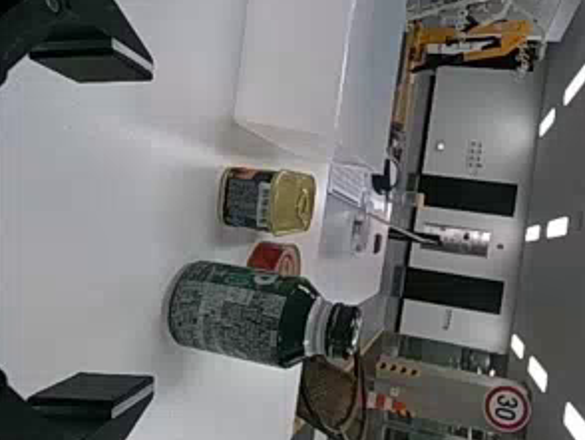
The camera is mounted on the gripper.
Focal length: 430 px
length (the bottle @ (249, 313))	13.7 centimeters
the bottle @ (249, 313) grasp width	6.1 centimeters
